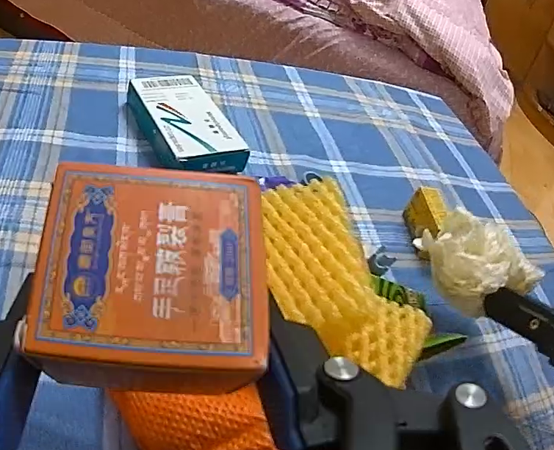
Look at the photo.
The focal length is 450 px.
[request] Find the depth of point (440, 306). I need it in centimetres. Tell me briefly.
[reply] The distance between the lens and point (440, 306) is 26.5 cm.
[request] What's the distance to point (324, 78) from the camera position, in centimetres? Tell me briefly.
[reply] Point (324, 78) is at a depth of 41.9 cm.
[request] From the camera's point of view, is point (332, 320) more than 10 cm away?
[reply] Yes.
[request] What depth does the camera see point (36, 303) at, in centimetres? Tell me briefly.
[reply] From the lens, point (36, 303) is about 7.4 cm away.
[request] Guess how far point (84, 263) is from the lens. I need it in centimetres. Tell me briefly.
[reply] Point (84, 263) appears at a camera distance of 8.0 cm.
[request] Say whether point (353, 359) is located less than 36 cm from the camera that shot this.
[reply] Yes.
